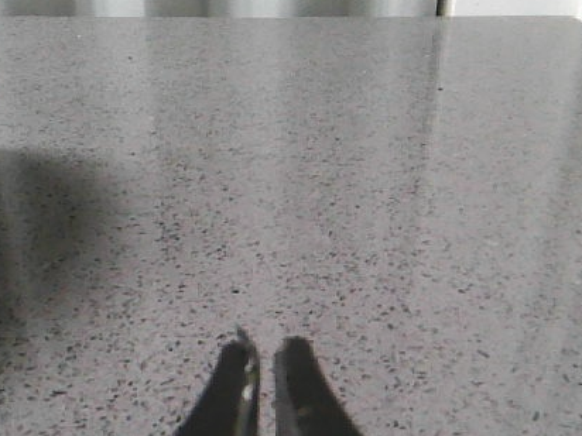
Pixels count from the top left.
From the lens, the spot at pixel (579, 415) is about 20.8 cm away.
The spot at pixel (99, 323) has a depth from the camera of 23.7 cm.
The spot at pixel (253, 343) lies at roughly 22.7 cm from the camera.
